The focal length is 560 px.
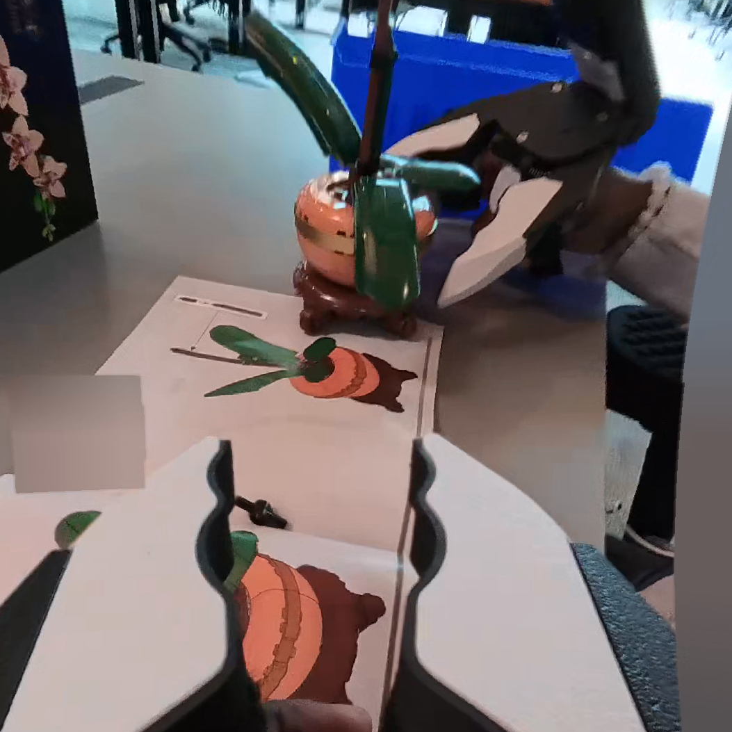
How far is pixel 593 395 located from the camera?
0.34 m

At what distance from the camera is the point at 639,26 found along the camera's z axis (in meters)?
0.34

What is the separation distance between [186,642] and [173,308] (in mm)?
311

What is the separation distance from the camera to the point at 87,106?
66.5cm

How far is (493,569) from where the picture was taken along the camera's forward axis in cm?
8.4

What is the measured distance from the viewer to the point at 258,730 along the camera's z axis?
0.499ft

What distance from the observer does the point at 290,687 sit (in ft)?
0.54

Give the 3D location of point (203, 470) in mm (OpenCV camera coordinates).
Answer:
(-32, 22, 107)

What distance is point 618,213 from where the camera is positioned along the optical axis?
400 mm

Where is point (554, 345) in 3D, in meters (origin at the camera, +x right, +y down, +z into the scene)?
(0.121, -0.006, 0.386)

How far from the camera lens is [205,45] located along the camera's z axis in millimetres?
3801

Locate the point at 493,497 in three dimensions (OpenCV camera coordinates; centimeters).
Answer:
(2.3, 2.6, 10.2)

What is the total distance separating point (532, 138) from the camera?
373 millimetres
